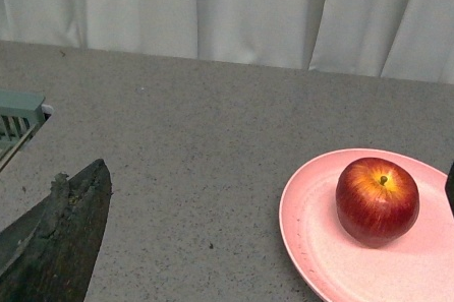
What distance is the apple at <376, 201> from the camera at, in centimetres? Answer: 37.3 centimetres
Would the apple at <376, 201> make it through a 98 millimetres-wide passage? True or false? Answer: true
